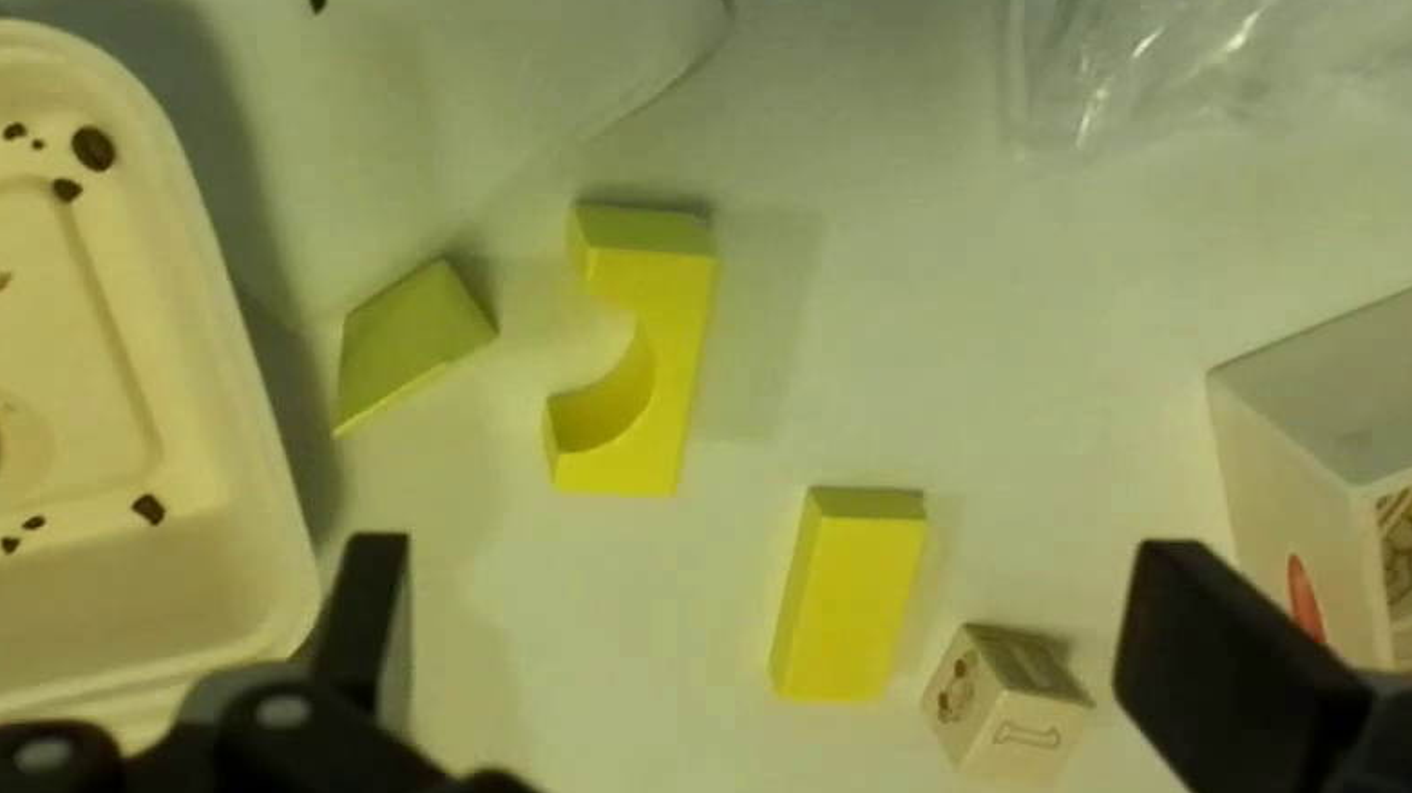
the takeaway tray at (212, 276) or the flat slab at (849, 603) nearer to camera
takeaway tray
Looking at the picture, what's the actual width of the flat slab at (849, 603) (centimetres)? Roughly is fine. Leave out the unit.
3
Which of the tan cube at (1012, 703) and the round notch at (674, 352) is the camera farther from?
tan cube
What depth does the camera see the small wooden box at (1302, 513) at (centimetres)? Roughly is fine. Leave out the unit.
32
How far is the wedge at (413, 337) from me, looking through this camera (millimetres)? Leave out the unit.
289
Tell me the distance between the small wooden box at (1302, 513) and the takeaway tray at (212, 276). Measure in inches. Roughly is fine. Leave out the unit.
10
